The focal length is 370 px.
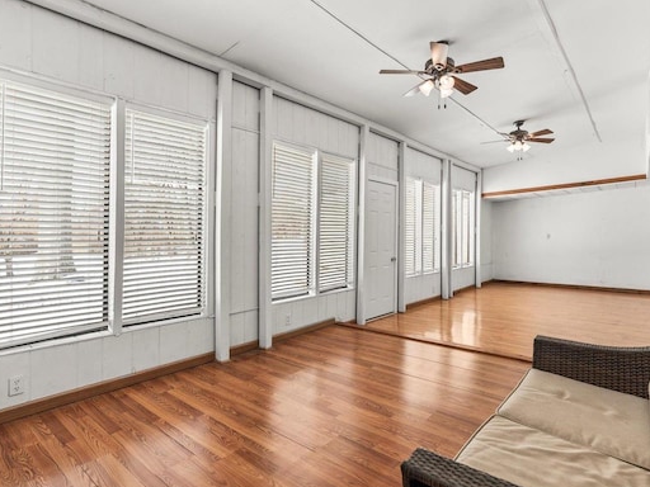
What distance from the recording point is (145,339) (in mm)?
3233

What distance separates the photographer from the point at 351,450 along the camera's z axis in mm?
2129

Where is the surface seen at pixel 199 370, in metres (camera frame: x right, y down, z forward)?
(-1.11, 1.15, 3.43)

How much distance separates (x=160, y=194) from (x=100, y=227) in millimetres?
534

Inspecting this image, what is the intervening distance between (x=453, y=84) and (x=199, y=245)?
288cm

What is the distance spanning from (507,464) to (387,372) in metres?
2.14

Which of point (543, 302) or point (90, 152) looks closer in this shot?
point (90, 152)

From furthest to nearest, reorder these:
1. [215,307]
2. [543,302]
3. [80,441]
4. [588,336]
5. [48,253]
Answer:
[543,302] → [588,336] → [215,307] → [48,253] → [80,441]

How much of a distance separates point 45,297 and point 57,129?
47.1 inches

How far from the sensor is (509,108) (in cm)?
500

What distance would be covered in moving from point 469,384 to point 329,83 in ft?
11.0

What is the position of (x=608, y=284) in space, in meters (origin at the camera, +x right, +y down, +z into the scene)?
(6.40, 0.93, 7.95)

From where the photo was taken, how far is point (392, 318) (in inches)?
220

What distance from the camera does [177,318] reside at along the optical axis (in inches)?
136

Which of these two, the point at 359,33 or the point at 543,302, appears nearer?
the point at 359,33

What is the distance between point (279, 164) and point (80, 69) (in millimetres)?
1966

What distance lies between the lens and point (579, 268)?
835cm

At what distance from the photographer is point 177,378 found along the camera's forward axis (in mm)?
3261

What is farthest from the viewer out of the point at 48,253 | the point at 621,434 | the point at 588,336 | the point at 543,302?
the point at 543,302

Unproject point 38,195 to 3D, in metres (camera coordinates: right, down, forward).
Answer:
(-1.98, -0.33, 2.70)

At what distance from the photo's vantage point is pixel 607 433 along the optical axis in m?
1.39

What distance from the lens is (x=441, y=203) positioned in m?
7.11
